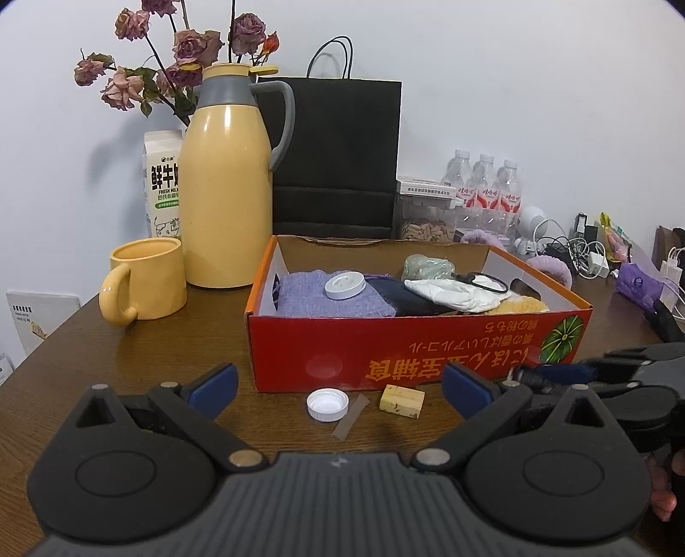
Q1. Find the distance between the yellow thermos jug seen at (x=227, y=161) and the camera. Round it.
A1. Around 36 cm.

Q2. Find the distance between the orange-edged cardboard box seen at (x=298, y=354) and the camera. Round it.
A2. Around 22 cm.

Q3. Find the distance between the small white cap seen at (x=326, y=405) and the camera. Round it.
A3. Around 21 cm.

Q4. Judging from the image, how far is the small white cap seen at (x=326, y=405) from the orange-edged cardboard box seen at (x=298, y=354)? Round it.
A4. About 4 cm, straight-line.

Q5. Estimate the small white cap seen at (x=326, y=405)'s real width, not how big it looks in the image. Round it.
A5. Something like 3 cm.

